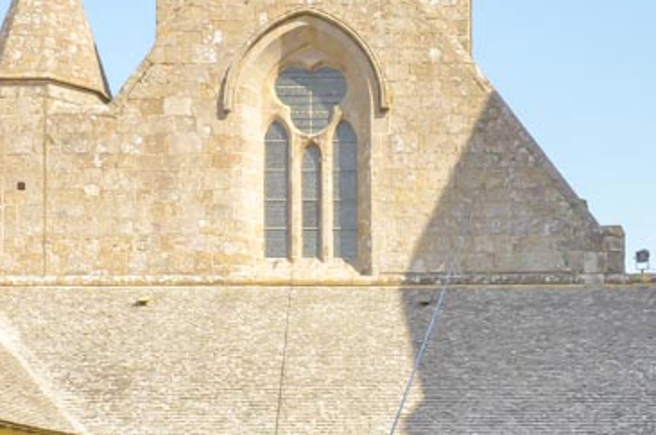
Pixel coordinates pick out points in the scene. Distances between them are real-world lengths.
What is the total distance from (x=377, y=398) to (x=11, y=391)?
652cm

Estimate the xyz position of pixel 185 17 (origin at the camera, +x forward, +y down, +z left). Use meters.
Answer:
(40.47, -4.36, 3.09)

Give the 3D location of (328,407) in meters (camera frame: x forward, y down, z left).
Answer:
(33.04, 3.37, -0.02)

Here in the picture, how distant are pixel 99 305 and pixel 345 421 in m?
6.63

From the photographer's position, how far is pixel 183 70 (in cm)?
4024

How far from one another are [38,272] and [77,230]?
1.22m

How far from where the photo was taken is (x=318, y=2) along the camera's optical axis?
40672 mm

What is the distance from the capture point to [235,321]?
3603cm

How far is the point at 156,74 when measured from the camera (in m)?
40.3

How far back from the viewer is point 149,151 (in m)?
39.9

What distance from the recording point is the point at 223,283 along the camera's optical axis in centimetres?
3769

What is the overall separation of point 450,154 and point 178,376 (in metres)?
8.79

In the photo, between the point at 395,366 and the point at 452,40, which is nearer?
the point at 395,366

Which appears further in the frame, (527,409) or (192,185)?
(192,185)

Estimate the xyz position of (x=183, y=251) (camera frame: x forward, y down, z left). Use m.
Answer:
(39.60, 0.72, 3.06)

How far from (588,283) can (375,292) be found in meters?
4.30

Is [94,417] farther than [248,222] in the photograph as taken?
No

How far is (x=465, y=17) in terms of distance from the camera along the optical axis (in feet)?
145

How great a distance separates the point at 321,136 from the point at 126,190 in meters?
4.45

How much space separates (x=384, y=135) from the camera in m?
40.0
